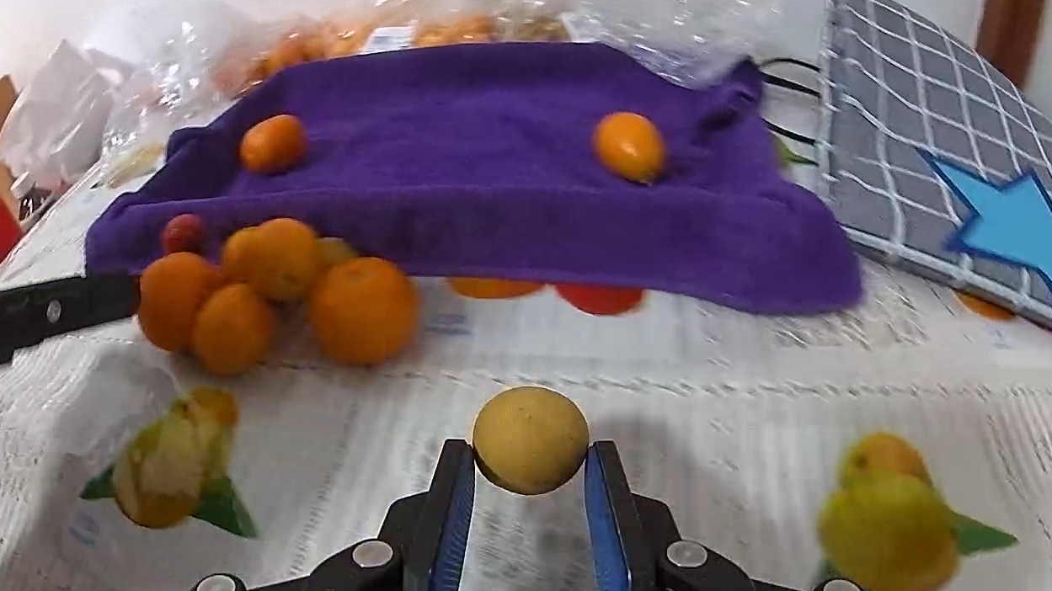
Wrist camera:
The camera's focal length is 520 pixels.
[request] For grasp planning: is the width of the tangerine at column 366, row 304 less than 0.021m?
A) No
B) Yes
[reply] A
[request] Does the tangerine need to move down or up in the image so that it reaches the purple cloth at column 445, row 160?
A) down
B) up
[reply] B
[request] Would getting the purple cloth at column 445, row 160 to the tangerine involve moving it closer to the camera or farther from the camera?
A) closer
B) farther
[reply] A
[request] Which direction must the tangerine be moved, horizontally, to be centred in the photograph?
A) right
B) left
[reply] A
